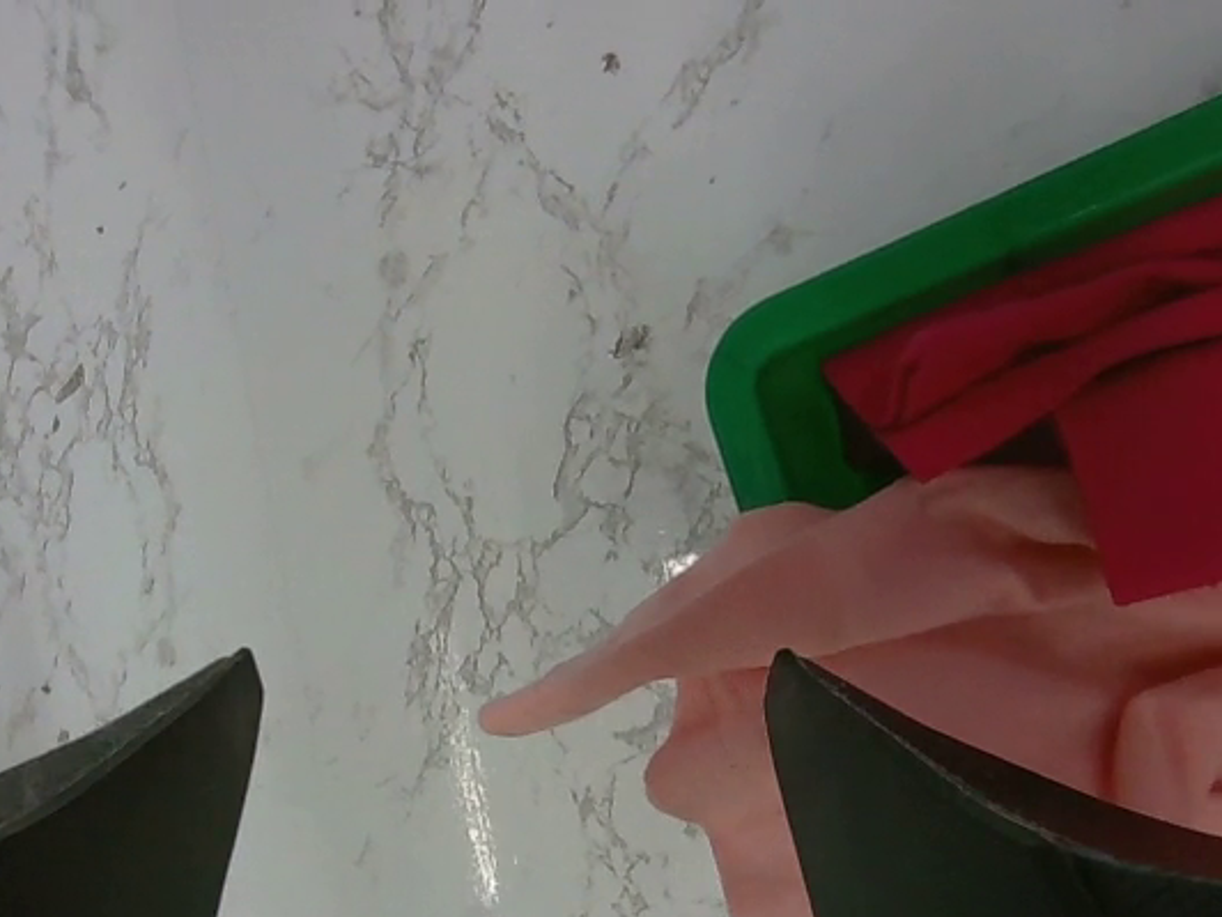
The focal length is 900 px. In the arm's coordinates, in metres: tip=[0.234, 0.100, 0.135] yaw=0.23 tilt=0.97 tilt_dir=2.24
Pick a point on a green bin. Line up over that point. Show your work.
Green bin: pixel (871, 302)
Going straight down, the gripper lands at: (608, 653)
Error right in the picture ≈ 0.047 m
Error up in the picture ≈ 0.068 m
Picture right, in the arm's axes = (cos(yaw), sin(yaw)) = (cos(0.23), sin(0.23)) = (0.974, 0.228)
Picture up, in the arm's axes = (-sin(yaw), cos(yaw)) = (-0.228, 0.974)
Move = error right × picture right + error up × picture up = 0.047 × (0.974, 0.228) + 0.068 × (-0.228, 0.974) = (0.030, 0.077) m
Target = tip + move = (0.234, 0.100) + (0.030, 0.077) = (0.264, 0.177) m
Length of the move = √(0.030² + 0.077²) = 0.083 m
Lined up already (within 0.02 m)? 0.083 ≥ 0.02, so no
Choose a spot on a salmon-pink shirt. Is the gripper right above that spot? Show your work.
Salmon-pink shirt: pixel (894, 623)
Going straight down, the gripper lands at: (608, 653)
Error right in the picture ≈ 0.052 m
Error up in the picture ≈ 0.007 m
Picture right, in the arm's axes = (cos(yaw), sin(yaw)) = (cos(0.23), sin(0.23)) = (0.974, 0.228)
Picture up, in the arm's axes = (-sin(yaw), cos(yaw)) = (-0.228, 0.974)
Move = error right × picture right + error up × picture up = 0.052 × (0.974, 0.228) + 0.007 × (-0.228, 0.974) = (0.049, 0.019) m
Target = tip + move = (0.234, 0.100) + (0.049, 0.019) = (0.283, 0.119) m
Length of the move = √(0.049² + 0.019²) = 0.053 m
Lined up (within 0.02 m)? 0.053 ≥ 0.02, so no
